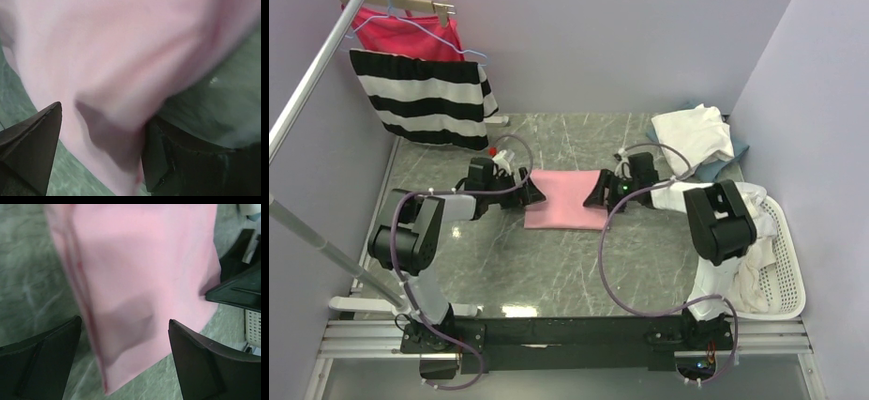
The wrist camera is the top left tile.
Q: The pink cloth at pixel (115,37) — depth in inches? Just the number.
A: 5
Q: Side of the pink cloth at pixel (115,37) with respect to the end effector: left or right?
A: right
